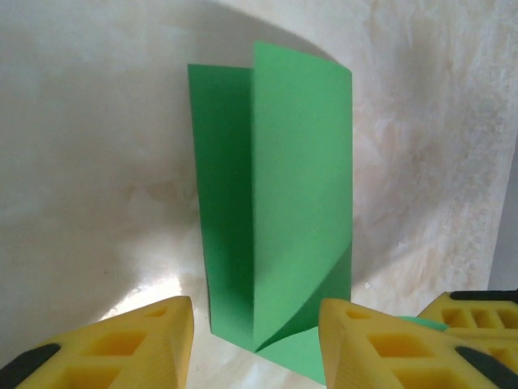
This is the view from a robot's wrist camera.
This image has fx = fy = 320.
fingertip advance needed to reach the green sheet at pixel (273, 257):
21mm
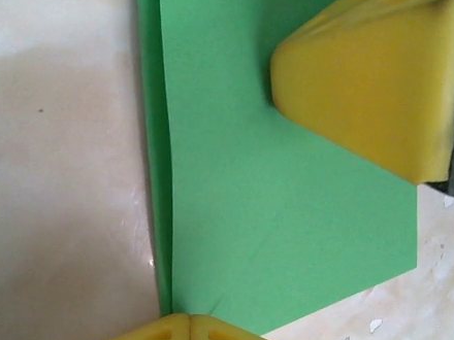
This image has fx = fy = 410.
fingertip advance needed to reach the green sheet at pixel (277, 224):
21mm
